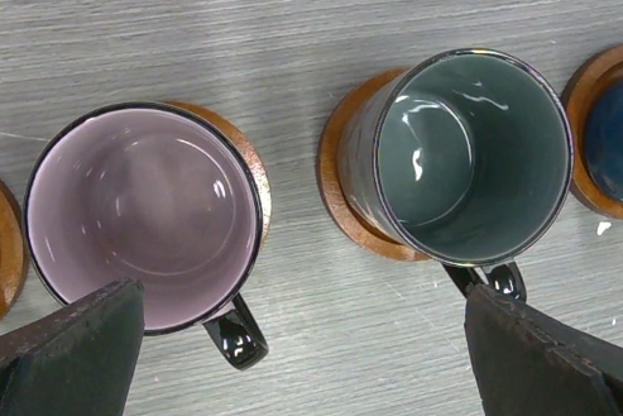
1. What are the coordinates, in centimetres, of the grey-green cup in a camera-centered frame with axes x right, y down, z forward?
(8.2, -4.2, 31.0)
